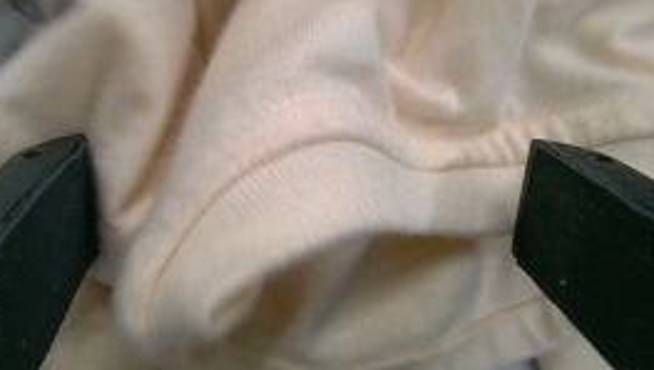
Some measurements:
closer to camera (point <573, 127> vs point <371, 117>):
point <371, 117>
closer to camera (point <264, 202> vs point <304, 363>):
point <264, 202>
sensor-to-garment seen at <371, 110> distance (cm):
9
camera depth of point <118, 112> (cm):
8
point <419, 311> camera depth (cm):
10
